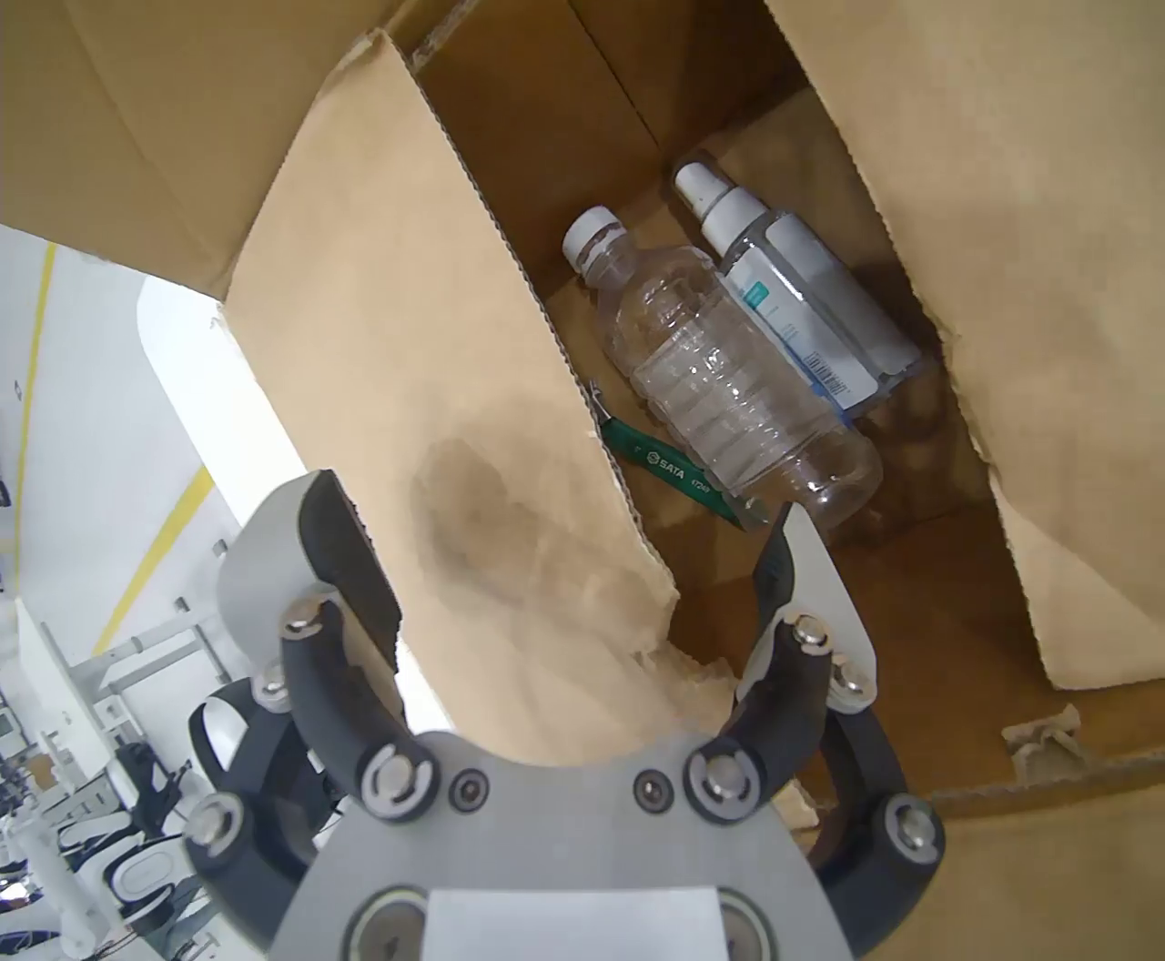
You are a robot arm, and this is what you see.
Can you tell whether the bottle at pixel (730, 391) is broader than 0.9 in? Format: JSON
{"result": true}
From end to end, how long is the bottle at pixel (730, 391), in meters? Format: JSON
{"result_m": 0.19}
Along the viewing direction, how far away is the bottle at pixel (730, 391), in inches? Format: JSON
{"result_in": 7}
